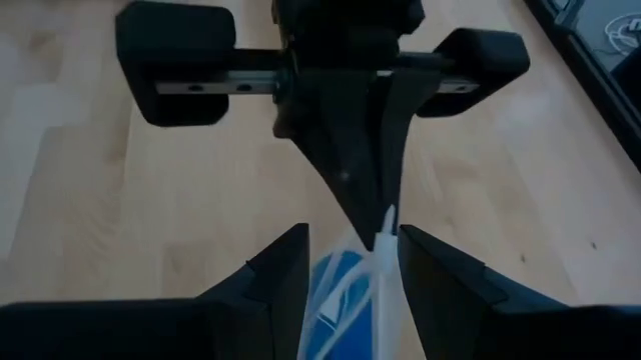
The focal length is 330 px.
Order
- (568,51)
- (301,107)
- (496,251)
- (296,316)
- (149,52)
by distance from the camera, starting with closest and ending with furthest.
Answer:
(296,316) < (149,52) < (301,107) < (496,251) < (568,51)

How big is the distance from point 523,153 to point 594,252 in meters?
0.111

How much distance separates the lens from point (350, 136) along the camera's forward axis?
13.7 centimetres

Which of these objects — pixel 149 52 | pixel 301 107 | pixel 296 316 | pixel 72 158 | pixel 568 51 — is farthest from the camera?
pixel 568 51

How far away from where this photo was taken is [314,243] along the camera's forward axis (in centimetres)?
28.6

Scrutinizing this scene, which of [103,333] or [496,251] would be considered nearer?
[103,333]

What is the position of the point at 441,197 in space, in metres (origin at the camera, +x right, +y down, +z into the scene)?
(0.113, 0.015, 0.310)

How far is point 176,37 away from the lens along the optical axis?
11.6 cm

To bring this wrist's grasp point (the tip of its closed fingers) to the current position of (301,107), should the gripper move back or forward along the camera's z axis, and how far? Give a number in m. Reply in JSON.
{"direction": "forward", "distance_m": 0.031}

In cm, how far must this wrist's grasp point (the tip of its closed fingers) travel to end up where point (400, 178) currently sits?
4.6

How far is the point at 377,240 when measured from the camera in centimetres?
14.1

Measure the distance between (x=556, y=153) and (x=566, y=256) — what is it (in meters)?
0.112

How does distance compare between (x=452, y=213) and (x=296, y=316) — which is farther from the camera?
(x=452, y=213)

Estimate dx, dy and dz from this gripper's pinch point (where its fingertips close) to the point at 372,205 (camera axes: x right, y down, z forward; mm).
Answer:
(10, -8, 30)

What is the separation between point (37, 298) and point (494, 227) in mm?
394

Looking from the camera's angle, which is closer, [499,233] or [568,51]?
[499,233]

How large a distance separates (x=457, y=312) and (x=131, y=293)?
0.275 meters

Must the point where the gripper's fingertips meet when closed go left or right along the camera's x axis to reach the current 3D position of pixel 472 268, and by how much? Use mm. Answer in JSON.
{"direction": "right", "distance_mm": 23}

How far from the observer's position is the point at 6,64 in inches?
14.48

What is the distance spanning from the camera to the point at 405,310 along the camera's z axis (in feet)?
0.862

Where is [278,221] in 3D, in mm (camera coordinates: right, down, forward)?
(-40, 36, 294)

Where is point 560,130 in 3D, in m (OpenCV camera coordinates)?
(0.260, -0.056, 0.351)

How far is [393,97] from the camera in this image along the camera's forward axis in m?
0.140

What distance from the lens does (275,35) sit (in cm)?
40.3

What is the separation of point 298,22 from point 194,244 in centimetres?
21.8

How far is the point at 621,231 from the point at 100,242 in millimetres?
474

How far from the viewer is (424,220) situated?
29.9 centimetres
